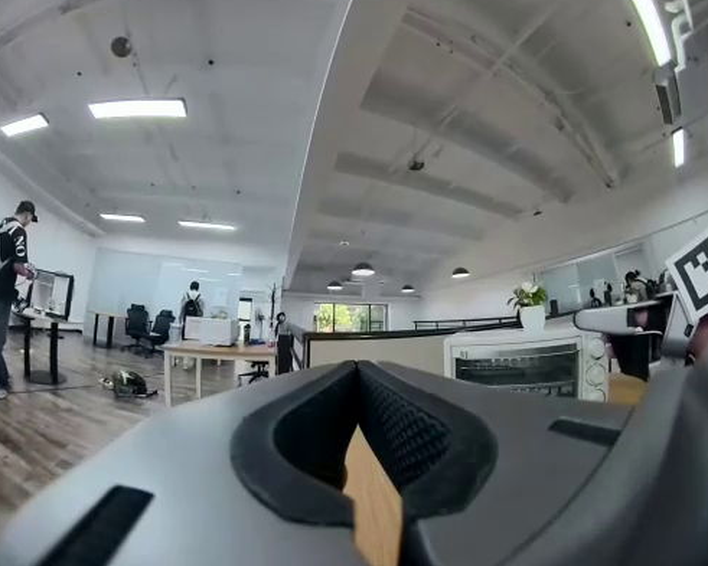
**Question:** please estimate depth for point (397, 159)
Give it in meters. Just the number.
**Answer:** 3.38

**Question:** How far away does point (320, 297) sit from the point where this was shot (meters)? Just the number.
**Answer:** 5.96

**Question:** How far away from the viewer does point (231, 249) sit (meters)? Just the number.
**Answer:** 4.98

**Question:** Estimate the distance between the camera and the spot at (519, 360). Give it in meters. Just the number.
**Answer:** 0.45

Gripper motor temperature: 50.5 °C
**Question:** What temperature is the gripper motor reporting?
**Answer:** The gripper motor is reporting 50.5 °C.

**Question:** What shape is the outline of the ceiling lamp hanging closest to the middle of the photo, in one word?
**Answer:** Dome

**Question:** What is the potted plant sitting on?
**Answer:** The potted plant is sitting on top of the white toaster oven.

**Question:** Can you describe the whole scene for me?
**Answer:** This is a wide-angle view of a bright, open indoor workspace with a white ceiling, wooden flooring, desks and office chairs. A dark gripper fills the foreground, and a few people can be seen further back. There are windows with greenery outside at the far end.

